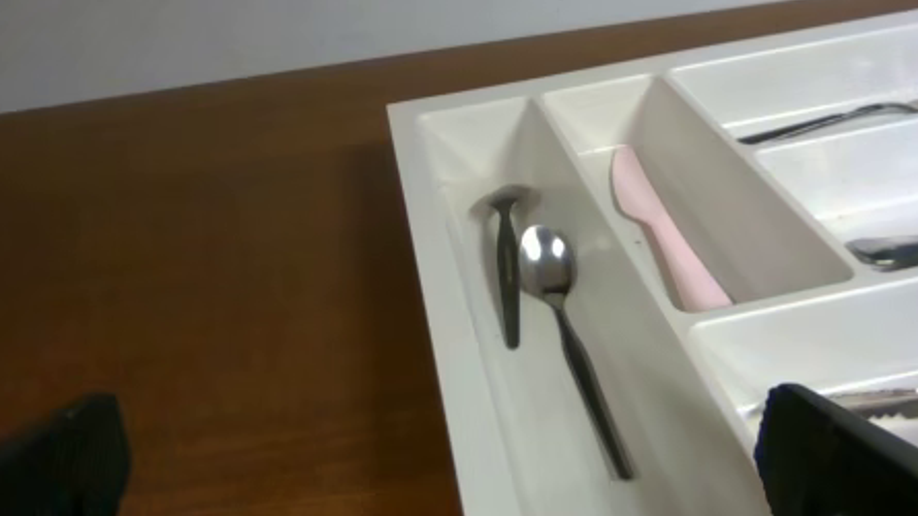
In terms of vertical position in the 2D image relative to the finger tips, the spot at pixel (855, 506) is further down.
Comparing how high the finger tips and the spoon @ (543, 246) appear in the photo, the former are lower.
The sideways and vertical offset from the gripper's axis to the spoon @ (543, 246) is 48 millimetres to the right and 102 millimetres down.
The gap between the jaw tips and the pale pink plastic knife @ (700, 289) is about 265 millimetres.
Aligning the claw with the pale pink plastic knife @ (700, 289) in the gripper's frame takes 124 millimetres to the right and 117 millimetres down.
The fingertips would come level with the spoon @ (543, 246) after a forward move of 218 millimetres.
